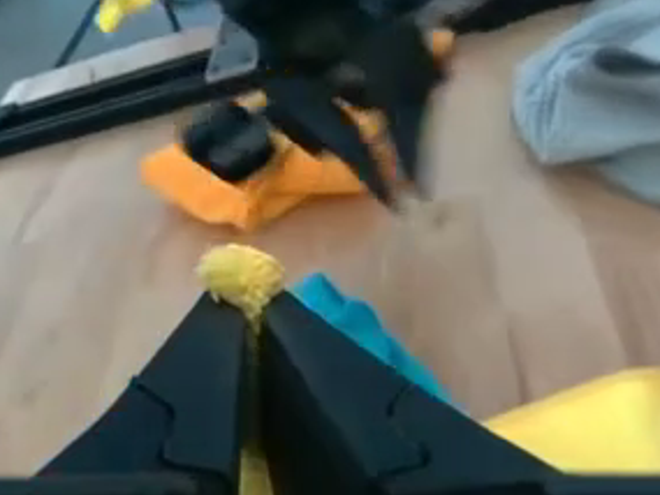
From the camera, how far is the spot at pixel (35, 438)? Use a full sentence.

In camera coordinates, the spot at pixel (35, 438) has a depth of 43.7 cm.

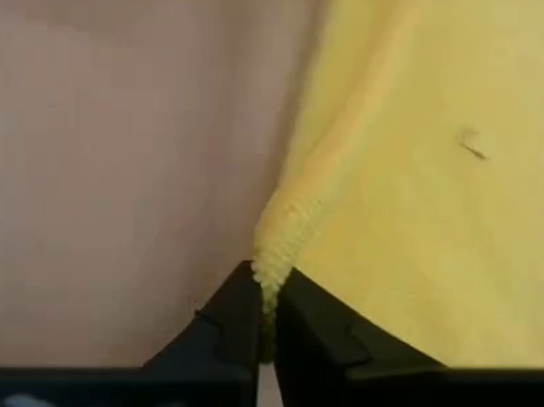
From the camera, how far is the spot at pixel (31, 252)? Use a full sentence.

In camera coordinates, the spot at pixel (31, 252) has a depth of 10.8 cm.

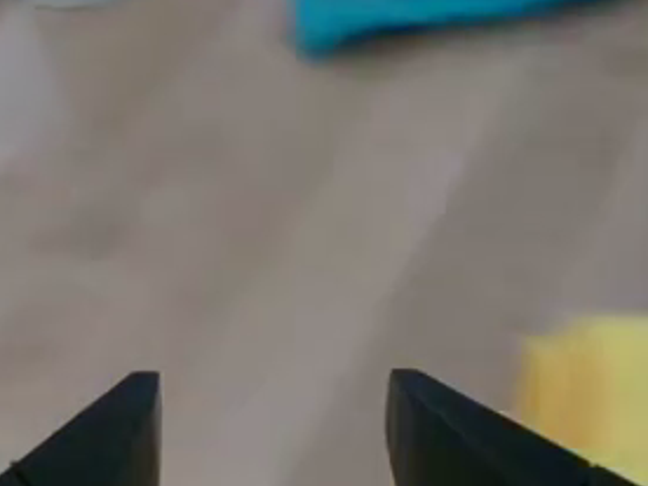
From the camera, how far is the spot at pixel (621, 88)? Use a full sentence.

In camera coordinates, the spot at pixel (621, 88) has a depth of 31.2 cm.

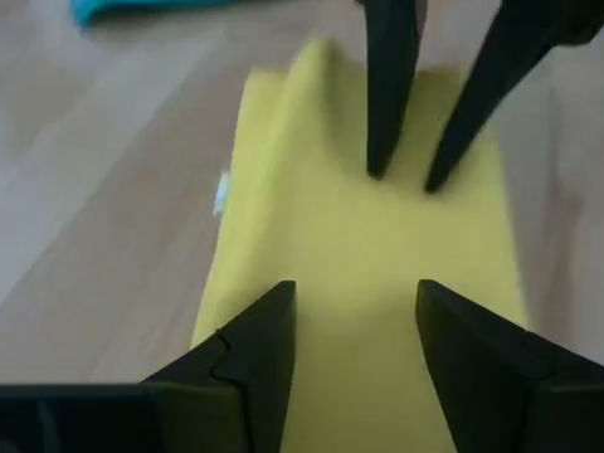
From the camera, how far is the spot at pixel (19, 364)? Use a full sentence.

In camera coordinates, the spot at pixel (19, 364) has a depth of 14.0 cm.

